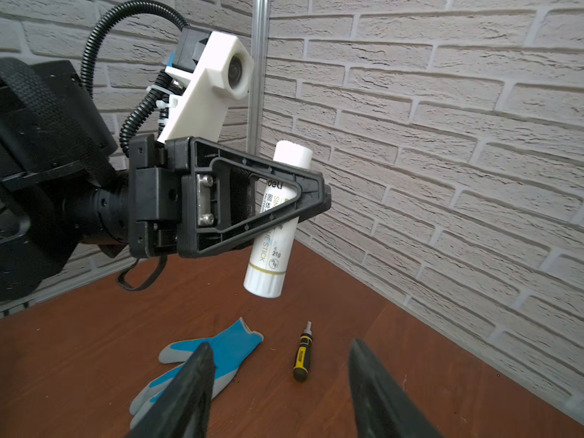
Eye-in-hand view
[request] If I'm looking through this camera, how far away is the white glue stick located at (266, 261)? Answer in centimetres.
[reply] About 14.8 centimetres
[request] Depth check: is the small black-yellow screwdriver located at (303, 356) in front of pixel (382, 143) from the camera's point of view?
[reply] Yep
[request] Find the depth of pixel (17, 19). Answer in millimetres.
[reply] About 375 millimetres
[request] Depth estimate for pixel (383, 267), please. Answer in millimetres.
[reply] About 682 millimetres
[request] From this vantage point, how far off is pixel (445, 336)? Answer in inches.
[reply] About 24.4 inches
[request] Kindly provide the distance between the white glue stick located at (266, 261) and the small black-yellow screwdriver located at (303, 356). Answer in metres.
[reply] About 0.377 metres
